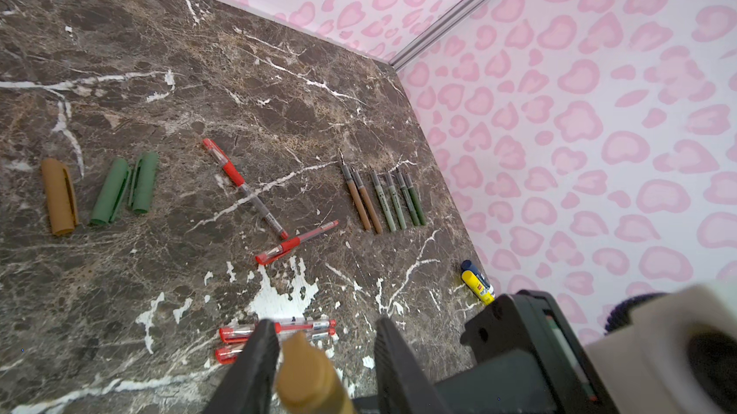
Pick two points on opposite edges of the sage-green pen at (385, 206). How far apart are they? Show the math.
Actual size ≈ 11.3 cm
Opposite edges: (372, 171), (394, 231)
Apparent size = √((394 - 372)² + (231 - 171)²) = 64 px
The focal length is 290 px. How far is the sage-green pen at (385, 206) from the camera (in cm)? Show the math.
Distance from the camera = focal length · actual size / apparent size = 290 · 11.3 / 64 = 51.2 cm
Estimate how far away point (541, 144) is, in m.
0.71
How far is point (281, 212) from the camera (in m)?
0.39
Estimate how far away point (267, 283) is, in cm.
33.3
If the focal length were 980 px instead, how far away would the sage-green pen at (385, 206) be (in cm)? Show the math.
Distance from the camera = focal length · actual size / apparent size = 980 · 11.3 / 64 = 173.0 cm
